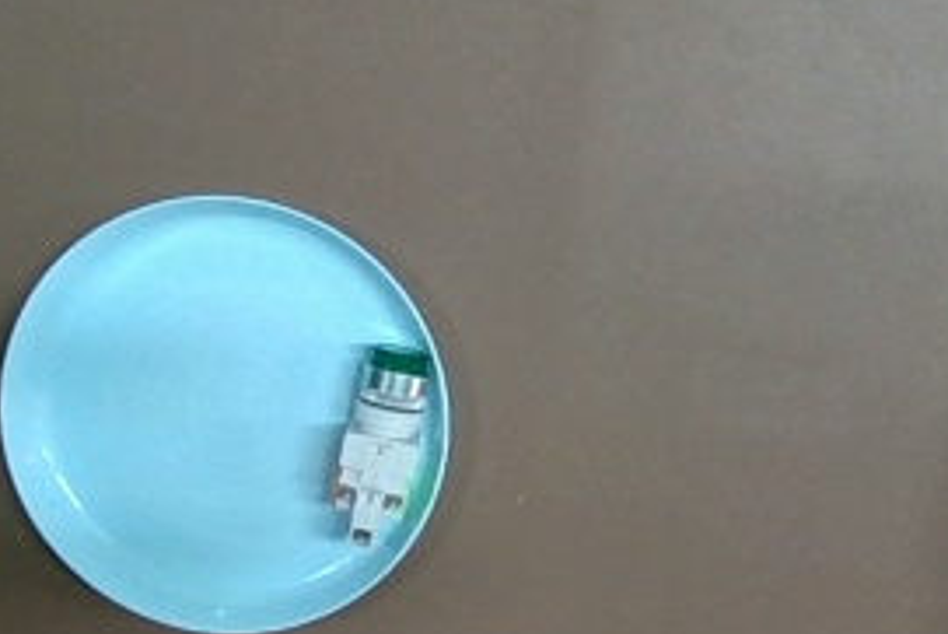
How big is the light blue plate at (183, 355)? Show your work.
True span ≈ 18.7 cm
Opposite edges: (1, 415), (449, 415)
Apparent span = 449 - 1 = 448 px
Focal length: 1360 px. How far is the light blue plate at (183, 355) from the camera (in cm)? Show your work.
Depth = focal length * true span / apparent span = 1360 * 18.7 / 448 = 56.8 cm
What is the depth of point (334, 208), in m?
0.560
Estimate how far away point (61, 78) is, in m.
0.547
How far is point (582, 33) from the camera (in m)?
0.548
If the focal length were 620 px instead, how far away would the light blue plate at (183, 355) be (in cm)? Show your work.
Depth = focal length * true span / apparent span = 620 * 18.7 / 448 = 25.9 cm
